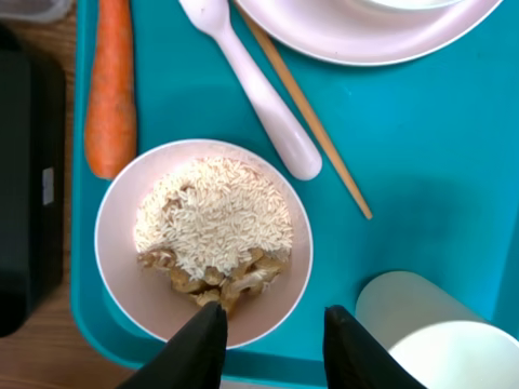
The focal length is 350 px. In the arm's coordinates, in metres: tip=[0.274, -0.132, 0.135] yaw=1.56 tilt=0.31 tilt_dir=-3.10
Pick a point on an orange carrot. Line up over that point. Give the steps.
Orange carrot: at (112, 119)
Going straight down, the gripper lands at: (277, 221)
Gap right in the image ~ -0.097 m
Gap up in the image ~ 0.061 m
Image right, in the arm's axes = (cos(yaw), sin(yaw)) = (cos(1.56), sin(1.56)) = (0.011, 1.000)
Image up, in the arm's axes = (-sin(yaw), cos(yaw)) = (-1.000, 0.011)
Move = gap right * image right + gap up * image up = -0.097 * (0.011, 1.000) + 0.061 * (-1.000, 0.011) = (-0.062, -0.096) m
Goal = tip + move = (0.274, -0.132) + (-0.062, -0.096) = (0.212, -0.228) m
Distance to move = sqrt((-0.062)**2 + (-0.096)**2) = 0.114 m
Lined up before moving (within 0.02 m)? 0.114 >= 0.02, so no
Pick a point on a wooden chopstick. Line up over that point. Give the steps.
Wooden chopstick: at (266, 43)
Going straight down, the gripper lands at: (277, 221)
Gap right in the image ~ -0.008 m
Gap up in the image ~ 0.107 m
Image right, in the arm's axes = (cos(yaw), sin(yaw)) = (cos(1.56), sin(1.56)) = (0.011, 1.000)
Image up, in the arm's axes = (-sin(yaw), cos(yaw)) = (-1.000, 0.011)
Move = gap right * image right + gap up * image up = -0.008 * (0.011, 1.000) + 0.107 * (-1.000, 0.011) = (-0.107, -0.007) m
Goal = tip + move = (0.274, -0.132) + (-0.107, -0.007) = (0.167, -0.139) m
Distance to move = sqrt((-0.107)**2 + (-0.007)**2) = 0.107 m
Lined up before moving (within 0.02 m)? 0.107 >= 0.02, so no
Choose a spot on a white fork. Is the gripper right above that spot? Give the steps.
White fork: at (294, 152)
Going straight down, the gripper lands at: (277, 221)
Gap right in the image ~ 0.010 m
Gap up in the image ~ 0.042 m
Image right, in the arm's axes = (cos(yaw), sin(yaw)) = (cos(1.56), sin(1.56)) = (0.011, 1.000)
Image up, in the arm's axes = (-sin(yaw), cos(yaw)) = (-1.000, 0.011)
Move = gap right * image right + gap up * image up = 0.010 * (0.011, 1.000) + 0.042 * (-1.000, 0.011) = (-0.042, 0.010) m
Goal = tip + move = (0.274, -0.132) + (-0.042, 0.010) = (0.232, -0.122) m
Distance to move = sqrt((-0.042)**2 + 0.010**2) = 0.043 m
Lined up (within 0.02 m)? 0.043 >= 0.02, so no
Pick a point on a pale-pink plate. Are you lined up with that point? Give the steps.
Pale-pink plate: at (345, 31)
Going straight down, the gripper lands at: (277, 221)
Gap right in the image ~ 0.039 m
Gap up in the image ~ 0.113 m
Image right, in the arm's axes = (cos(yaw), sin(yaw)) = (cos(1.56), sin(1.56)) = (0.011, 1.000)
Image up, in the arm's axes = (-sin(yaw), cos(yaw)) = (-1.000, 0.011)
Move = gap right * image right + gap up * image up = 0.039 * (0.011, 1.000) + 0.113 * (-1.000, 0.011) = (-0.113, 0.040) m
Goal = tip + move = (0.274, -0.132) + (-0.113, 0.040) = (0.161, -0.092) m
Distance to move = sqrt((-0.113)**2 + 0.040**2) = 0.120 m
Lined up (within 0.02 m)? 0.120 >= 0.02, so no
